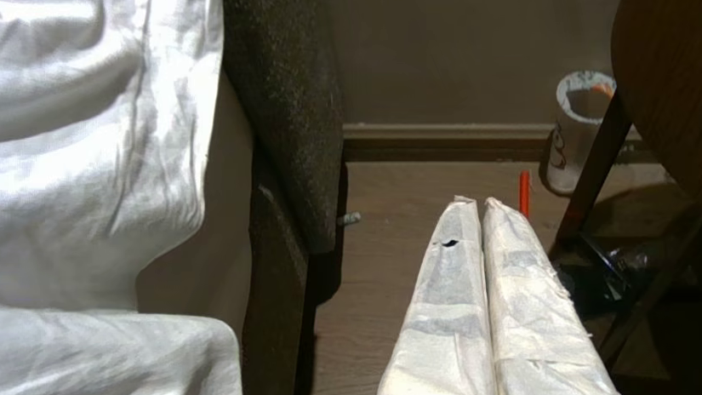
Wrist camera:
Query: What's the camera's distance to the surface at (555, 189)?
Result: Roughly 87.1 cm from the viewpoint.
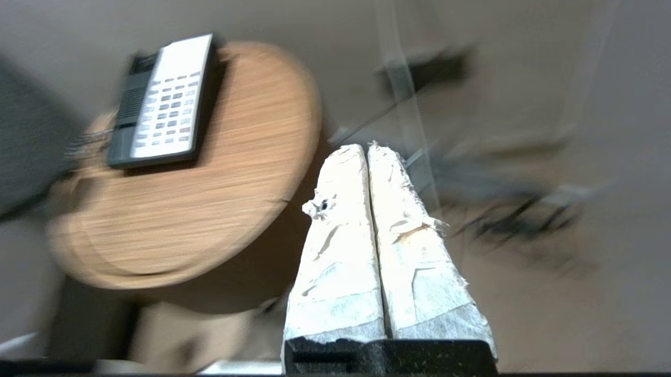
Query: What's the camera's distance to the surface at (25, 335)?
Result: Roughly 78.9 cm from the viewpoint.
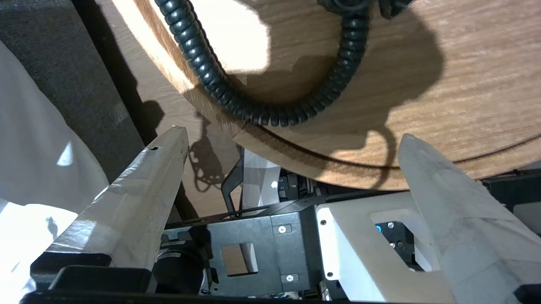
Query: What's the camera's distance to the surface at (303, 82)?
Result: Roughly 18.5 cm from the viewpoint.
